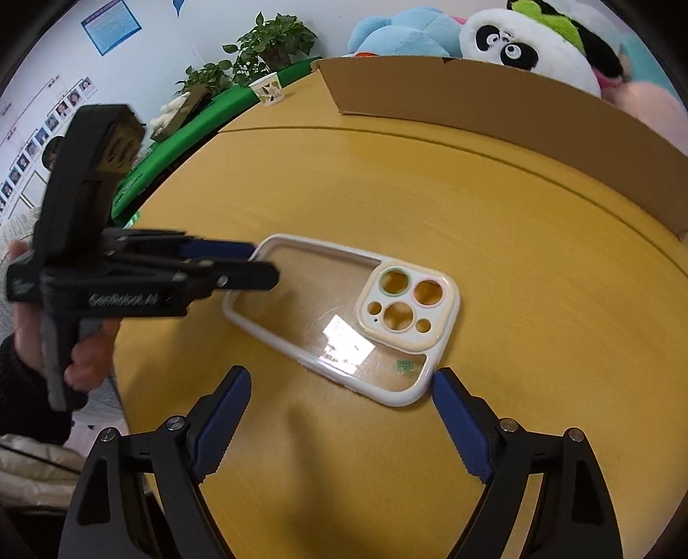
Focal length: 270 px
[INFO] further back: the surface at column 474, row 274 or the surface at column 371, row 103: The surface at column 371, row 103.
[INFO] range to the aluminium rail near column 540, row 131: Aluminium rail not found.
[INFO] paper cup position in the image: column 267, row 90
